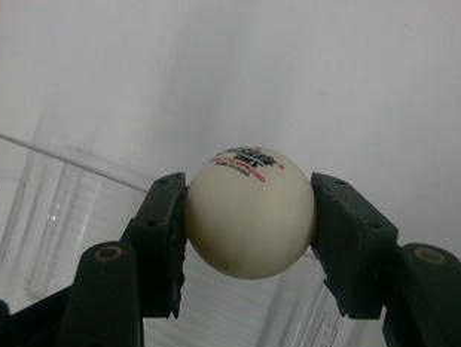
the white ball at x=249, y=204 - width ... 3.2 cm
